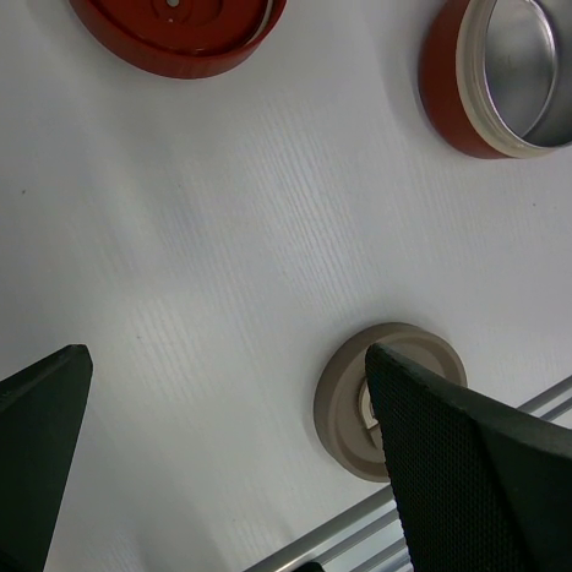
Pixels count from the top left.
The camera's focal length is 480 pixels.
the red lid approach depth from fingertips (inches) ... 6.6
the red lid offset from gripper (L/R) (inches; positive means right) ... -0.7
